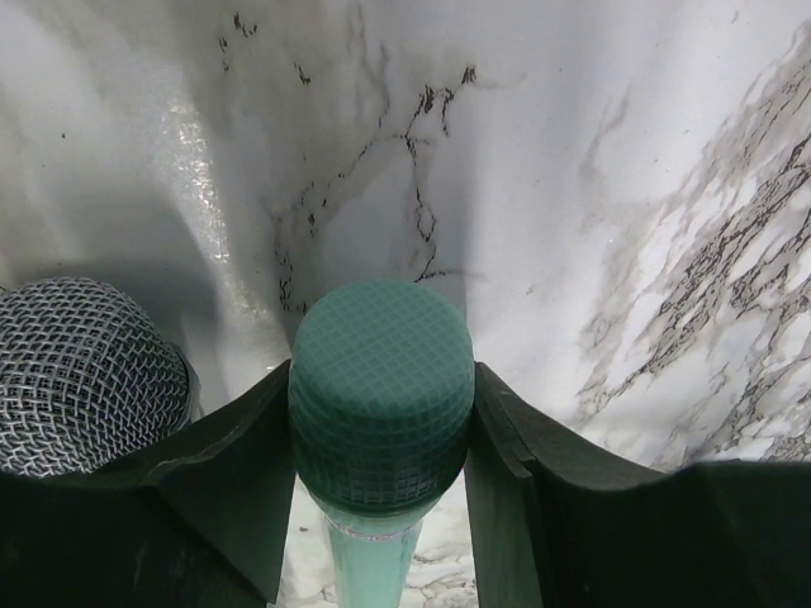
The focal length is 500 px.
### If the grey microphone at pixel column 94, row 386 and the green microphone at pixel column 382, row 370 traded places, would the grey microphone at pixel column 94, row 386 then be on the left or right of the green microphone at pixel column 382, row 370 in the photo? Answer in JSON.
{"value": "right"}

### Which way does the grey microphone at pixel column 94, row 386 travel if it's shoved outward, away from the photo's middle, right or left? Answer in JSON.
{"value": "left"}

